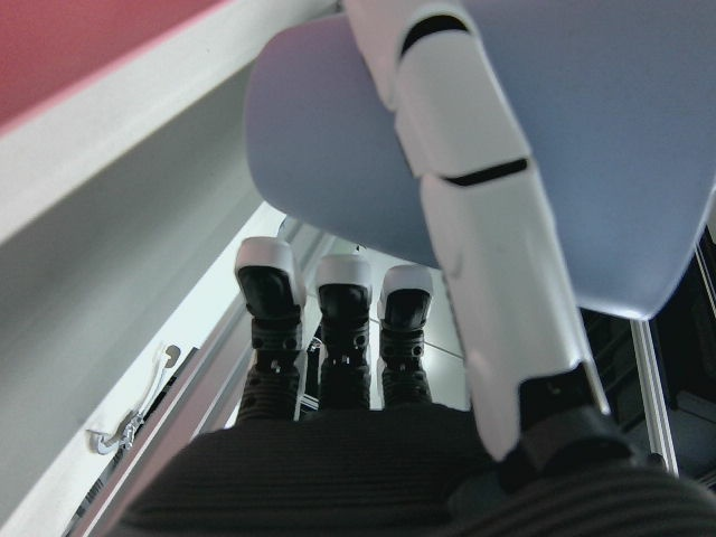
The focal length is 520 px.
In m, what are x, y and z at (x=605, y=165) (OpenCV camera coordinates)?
(0.043, -0.019, 0.091)

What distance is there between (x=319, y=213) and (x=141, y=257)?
1.257ft

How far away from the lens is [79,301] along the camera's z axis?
16.01 inches

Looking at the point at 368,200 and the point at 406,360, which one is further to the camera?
the point at 406,360

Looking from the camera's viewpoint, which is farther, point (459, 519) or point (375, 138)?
point (375, 138)

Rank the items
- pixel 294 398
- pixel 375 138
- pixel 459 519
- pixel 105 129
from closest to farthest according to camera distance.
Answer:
1. pixel 459 519
2. pixel 375 138
3. pixel 294 398
4. pixel 105 129

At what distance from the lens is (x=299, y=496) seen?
0.252ft

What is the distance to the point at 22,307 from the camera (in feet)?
1.129

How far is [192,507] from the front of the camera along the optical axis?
0.249 ft

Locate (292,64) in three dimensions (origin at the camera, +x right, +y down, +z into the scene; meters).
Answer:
(-0.016, -0.051, 0.127)

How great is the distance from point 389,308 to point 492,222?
12.2cm

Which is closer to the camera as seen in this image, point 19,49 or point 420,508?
point 420,508

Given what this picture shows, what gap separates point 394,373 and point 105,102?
0.858ft

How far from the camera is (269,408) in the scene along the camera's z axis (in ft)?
0.543

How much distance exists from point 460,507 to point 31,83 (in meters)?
0.185

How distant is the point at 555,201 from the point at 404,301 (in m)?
0.099

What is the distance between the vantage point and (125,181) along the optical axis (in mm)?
394

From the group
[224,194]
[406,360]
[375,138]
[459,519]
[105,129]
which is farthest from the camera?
[224,194]

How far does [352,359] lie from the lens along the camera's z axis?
190 millimetres

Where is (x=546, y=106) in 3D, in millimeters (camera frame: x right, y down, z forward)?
(33, -29, 92)

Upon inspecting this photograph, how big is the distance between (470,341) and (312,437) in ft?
0.109

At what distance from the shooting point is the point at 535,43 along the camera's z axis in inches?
3.58

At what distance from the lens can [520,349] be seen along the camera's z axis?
0.074 metres
